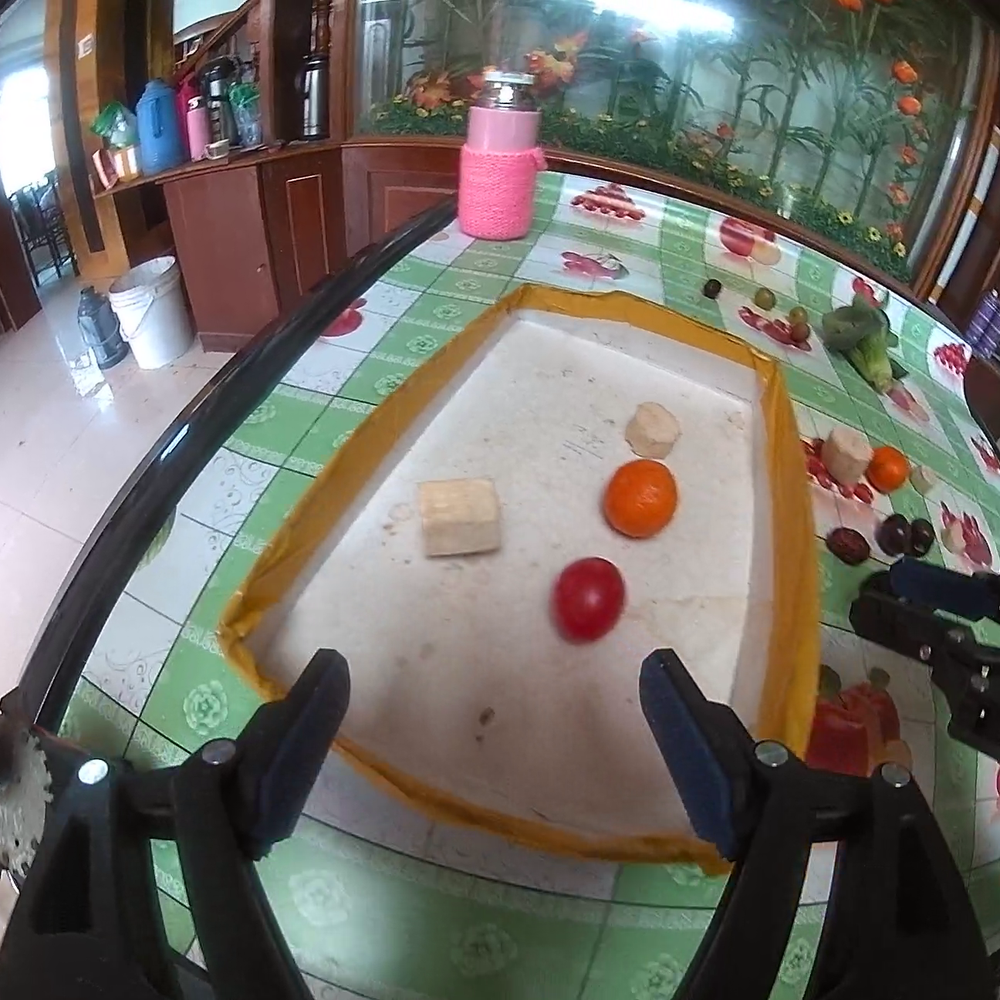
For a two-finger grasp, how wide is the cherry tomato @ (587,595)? ~0.027 m
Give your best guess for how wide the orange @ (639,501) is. ~0.032 m
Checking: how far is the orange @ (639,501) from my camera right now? ~0.198 m
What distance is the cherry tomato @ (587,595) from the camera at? ~0.168 m
